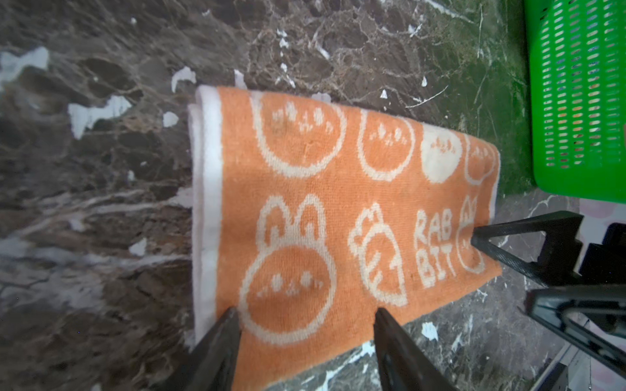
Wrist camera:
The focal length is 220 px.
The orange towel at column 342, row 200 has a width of twelve centimetres.
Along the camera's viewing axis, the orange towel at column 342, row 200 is twelve centimetres out.
